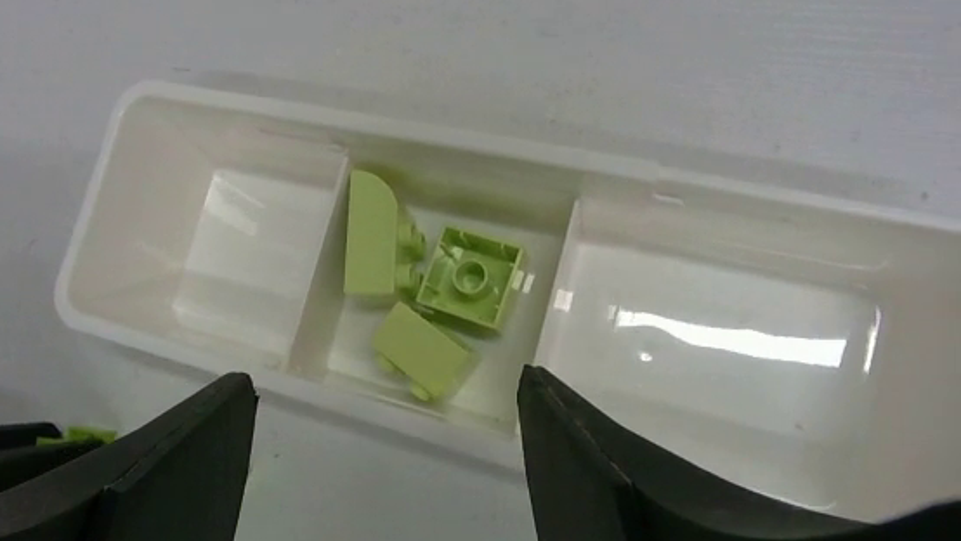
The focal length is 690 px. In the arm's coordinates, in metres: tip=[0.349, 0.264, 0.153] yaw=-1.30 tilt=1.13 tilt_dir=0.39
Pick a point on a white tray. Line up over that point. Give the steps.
White tray: pixel (771, 330)
Where the gripper would land: (477, 417)
Offset right in the picture ≈ 0.105 m
Offset up in the picture ≈ 0.028 m
Picture right, in the arm's axes = (cos(yaw), sin(yaw)) = (cos(-1.30), sin(-1.30)) = (0.267, -0.964)
Picture up, in the arm's axes = (-sin(yaw), cos(yaw)) = (0.964, 0.267)
Move = offset right × picture right + offset up × picture up = 0.105 × (0.267, -0.964) + 0.028 × (0.964, 0.267) = (0.055, -0.094) m
Target = tip + move = (0.349, 0.264) + (0.055, -0.094) = (0.404, 0.170) m
Distance to move = √(0.055² + (-0.094)²) = 0.109 m
Lined up to begin with (within 0.02 m)? 0.109 ≥ 0.02, so no
